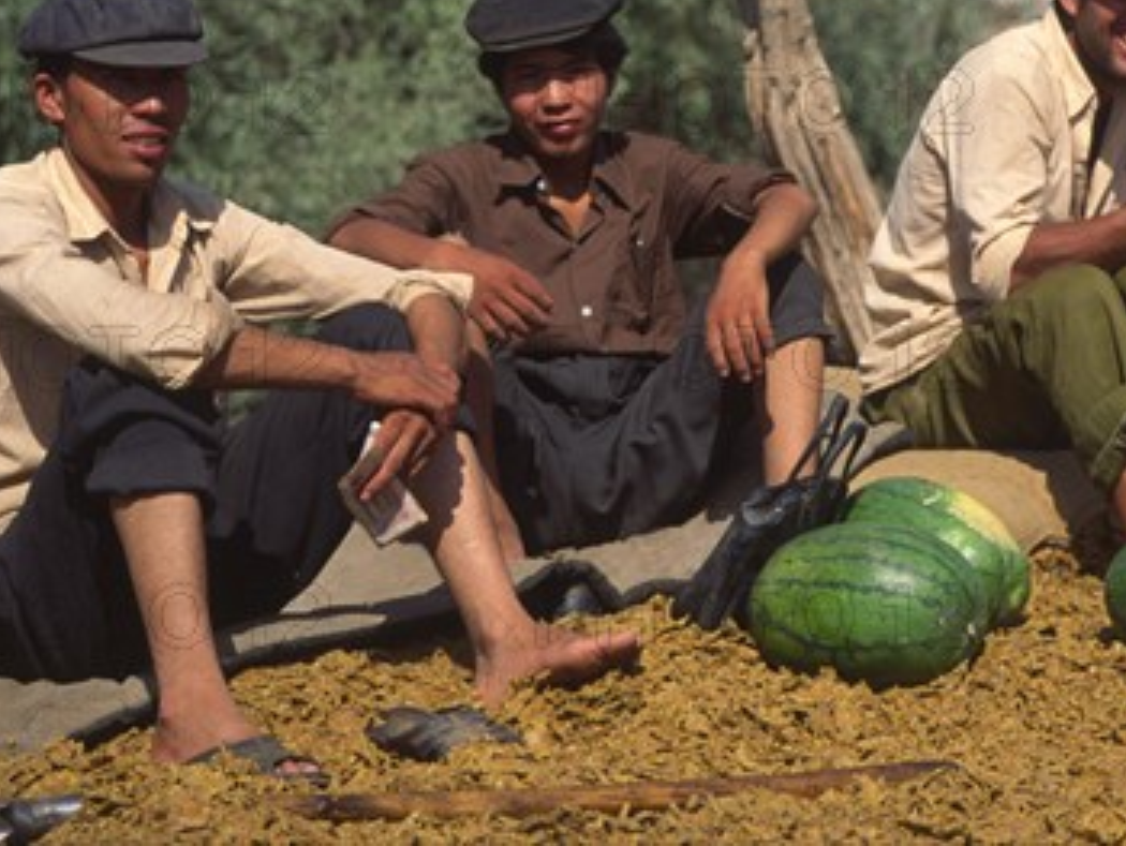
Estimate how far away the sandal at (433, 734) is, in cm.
480.9
